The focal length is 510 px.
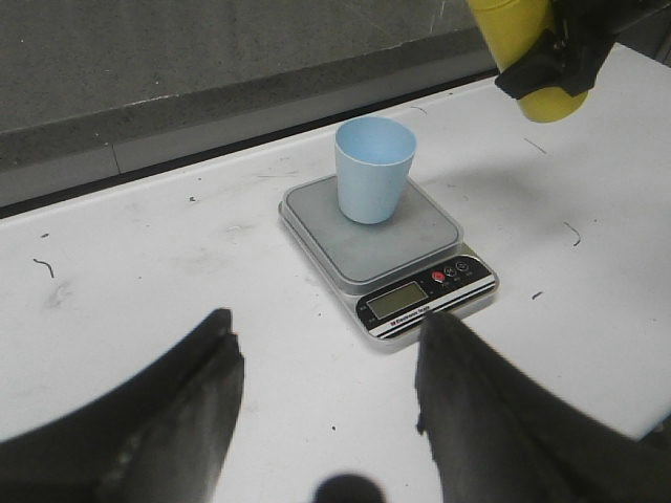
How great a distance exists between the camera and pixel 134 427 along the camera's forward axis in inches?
2.81

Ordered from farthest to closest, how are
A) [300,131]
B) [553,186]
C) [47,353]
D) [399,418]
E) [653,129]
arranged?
[653,129]
[300,131]
[553,186]
[47,353]
[399,418]

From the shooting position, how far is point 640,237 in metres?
0.566

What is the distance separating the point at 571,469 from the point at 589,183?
637 millimetres

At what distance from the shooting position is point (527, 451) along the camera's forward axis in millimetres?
72

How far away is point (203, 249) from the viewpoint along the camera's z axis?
1.701ft

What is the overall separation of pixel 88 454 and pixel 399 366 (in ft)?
1.276

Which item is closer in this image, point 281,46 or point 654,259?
point 654,259

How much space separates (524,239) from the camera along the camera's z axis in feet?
1.817

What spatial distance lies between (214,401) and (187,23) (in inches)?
24.19

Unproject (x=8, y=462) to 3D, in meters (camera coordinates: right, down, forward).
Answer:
(-0.040, 0.028, 0.063)

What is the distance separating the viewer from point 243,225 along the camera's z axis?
1.793 feet

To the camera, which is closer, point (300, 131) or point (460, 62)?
point (300, 131)

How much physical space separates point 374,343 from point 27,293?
315 millimetres

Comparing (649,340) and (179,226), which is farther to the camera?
(179,226)

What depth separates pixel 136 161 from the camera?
585mm

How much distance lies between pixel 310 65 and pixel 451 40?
226 mm

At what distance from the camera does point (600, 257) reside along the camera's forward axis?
54.0 centimetres

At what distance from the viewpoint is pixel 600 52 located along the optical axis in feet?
1.270

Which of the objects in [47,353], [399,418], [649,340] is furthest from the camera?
[649,340]

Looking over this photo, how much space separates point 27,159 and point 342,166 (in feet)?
1.032

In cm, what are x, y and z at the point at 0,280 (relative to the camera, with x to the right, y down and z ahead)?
(-30.9, 4.8, 47.7)

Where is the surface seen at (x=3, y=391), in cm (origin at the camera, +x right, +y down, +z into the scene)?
(-25.7, 12.6, 40.0)
